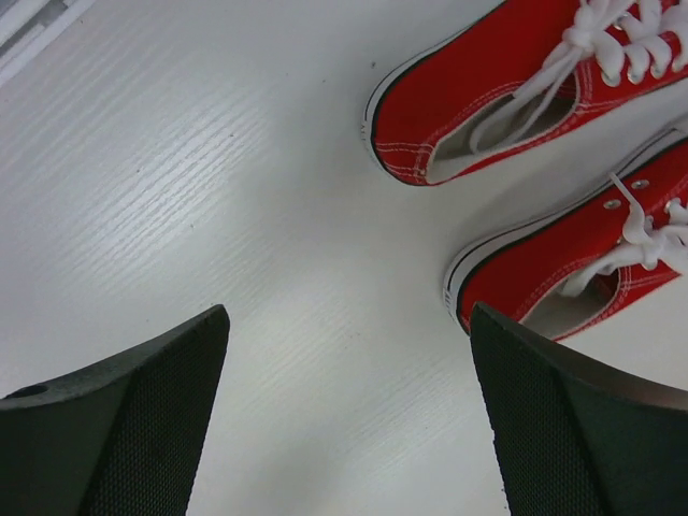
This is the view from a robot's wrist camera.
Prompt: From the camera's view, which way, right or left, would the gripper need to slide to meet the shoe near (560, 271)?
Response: right

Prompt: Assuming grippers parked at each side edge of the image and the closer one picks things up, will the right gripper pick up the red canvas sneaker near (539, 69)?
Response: yes

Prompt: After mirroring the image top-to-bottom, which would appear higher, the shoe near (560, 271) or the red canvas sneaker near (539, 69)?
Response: the shoe

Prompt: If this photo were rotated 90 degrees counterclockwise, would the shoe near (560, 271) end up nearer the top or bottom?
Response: top

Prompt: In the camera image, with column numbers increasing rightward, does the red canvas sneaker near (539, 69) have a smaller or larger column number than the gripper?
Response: larger

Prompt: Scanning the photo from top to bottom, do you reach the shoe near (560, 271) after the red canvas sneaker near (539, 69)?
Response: yes

